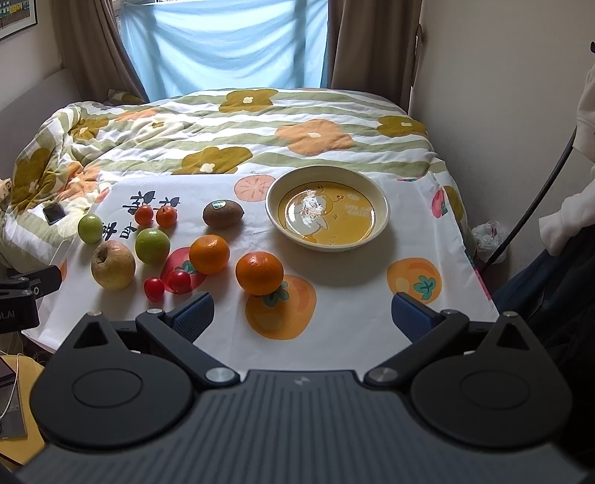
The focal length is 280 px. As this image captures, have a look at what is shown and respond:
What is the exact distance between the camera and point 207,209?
426 mm

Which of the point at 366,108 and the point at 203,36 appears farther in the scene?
the point at 203,36

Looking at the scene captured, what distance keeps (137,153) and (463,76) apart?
1.406 m

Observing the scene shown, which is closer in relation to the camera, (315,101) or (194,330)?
(194,330)

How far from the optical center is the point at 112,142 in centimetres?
101.0

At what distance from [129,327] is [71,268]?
1.492ft

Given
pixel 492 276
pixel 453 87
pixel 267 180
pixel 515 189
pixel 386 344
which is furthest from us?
pixel 453 87

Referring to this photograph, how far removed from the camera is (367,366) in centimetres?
29.7

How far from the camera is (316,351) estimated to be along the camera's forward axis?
31.1 cm

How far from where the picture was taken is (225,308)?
1.139 ft

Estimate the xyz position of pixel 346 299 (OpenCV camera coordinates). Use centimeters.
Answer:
(6.2, 9.3, 36.2)

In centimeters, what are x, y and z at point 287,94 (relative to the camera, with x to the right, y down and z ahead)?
(-6.4, -66.8, 125.9)

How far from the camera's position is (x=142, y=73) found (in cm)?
140.7

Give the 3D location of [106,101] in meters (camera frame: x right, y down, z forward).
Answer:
(-1.316, -0.866, 1.389)

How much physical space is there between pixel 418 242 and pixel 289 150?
63.0 centimetres

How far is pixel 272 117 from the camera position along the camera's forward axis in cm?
112.0

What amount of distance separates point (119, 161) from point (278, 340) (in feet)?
3.394

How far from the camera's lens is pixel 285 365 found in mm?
297

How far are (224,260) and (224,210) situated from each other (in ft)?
0.303

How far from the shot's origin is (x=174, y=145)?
0.999 m

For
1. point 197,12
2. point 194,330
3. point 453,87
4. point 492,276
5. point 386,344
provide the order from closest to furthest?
1. point 194,330
2. point 386,344
3. point 492,276
4. point 453,87
5. point 197,12

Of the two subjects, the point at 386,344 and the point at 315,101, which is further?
the point at 315,101

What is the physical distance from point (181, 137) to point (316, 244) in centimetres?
93.0
